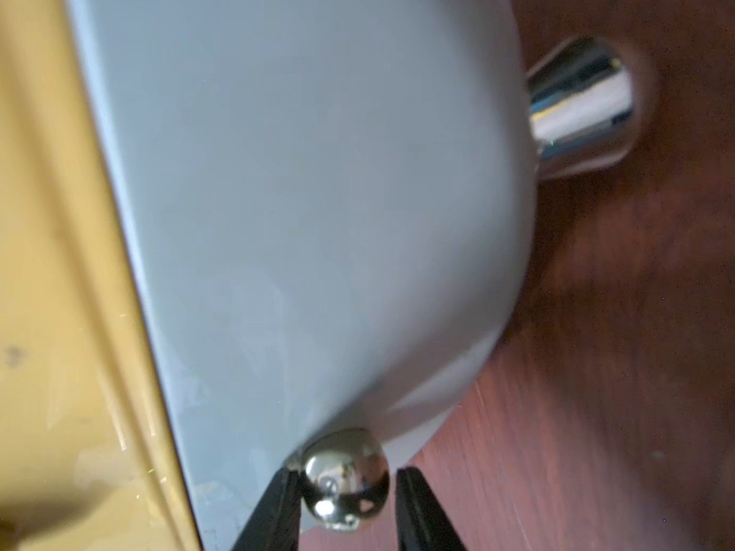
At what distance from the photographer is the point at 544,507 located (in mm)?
103

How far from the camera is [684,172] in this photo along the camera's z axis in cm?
7.1

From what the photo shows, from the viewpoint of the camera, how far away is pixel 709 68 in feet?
0.220

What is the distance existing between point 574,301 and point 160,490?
0.355 feet

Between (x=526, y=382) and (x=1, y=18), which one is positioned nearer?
(x=1, y=18)

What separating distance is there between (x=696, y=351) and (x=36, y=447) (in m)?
0.123

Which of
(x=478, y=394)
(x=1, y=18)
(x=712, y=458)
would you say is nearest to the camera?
(x=1, y=18)

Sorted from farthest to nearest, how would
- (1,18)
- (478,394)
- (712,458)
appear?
(478,394) > (712,458) > (1,18)

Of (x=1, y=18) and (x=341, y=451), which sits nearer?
(x=1, y=18)

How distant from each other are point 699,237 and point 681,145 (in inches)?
0.65

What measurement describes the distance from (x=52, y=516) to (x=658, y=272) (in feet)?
0.448

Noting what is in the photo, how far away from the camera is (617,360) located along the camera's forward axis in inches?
3.30

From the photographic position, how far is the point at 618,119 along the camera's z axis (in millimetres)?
70

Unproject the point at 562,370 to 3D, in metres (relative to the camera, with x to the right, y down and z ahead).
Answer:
(0.051, 0.023, 0.096)

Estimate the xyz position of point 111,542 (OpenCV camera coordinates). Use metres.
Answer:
(-0.066, 0.064, 0.088)

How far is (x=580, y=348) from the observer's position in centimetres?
9.1

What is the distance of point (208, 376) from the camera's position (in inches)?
2.55

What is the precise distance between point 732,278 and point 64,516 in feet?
0.460

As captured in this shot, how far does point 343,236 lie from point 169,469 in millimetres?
65

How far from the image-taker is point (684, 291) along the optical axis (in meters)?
0.072

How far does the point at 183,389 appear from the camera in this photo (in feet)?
0.211

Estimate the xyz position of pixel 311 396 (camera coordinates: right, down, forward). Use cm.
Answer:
(-1.2, 2.4, 7.7)

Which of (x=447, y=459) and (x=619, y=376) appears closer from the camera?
(x=619, y=376)
